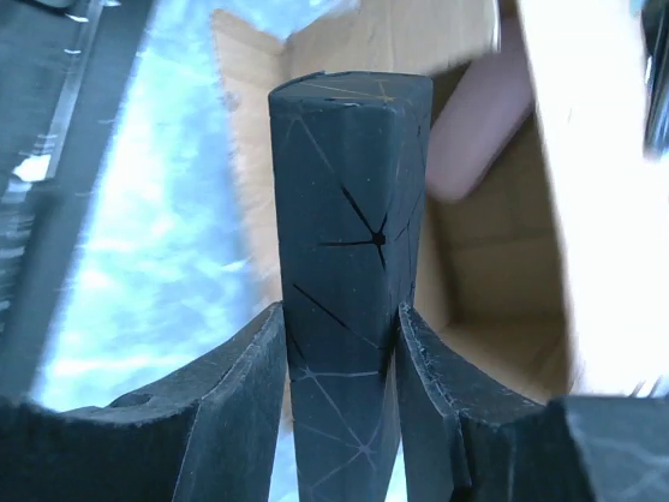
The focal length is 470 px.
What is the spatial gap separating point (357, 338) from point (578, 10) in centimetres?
21.1

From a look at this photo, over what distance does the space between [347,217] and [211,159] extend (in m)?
0.296

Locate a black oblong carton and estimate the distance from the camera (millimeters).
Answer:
(348, 247), 119 millimeters

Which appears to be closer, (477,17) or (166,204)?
(477,17)

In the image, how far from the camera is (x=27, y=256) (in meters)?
0.344

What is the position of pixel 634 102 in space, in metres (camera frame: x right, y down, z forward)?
(0.157, -0.078, 0.238)

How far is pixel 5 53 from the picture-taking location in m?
0.339

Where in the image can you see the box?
(493, 272)

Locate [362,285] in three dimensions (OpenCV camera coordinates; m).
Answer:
(0.007, 0.009, 0.123)

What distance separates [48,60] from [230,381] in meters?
0.362

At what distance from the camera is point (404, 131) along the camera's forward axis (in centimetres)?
10.8

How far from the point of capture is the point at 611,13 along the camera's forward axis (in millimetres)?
233

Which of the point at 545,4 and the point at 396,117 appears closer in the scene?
the point at 396,117

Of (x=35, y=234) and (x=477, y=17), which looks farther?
(x=35, y=234)

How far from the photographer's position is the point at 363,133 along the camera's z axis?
0.105 meters

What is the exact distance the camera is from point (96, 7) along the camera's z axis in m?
0.362

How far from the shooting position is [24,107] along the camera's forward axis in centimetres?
34.3

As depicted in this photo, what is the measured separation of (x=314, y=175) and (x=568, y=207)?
15.8 centimetres

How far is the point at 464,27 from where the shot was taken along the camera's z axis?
22.9 centimetres
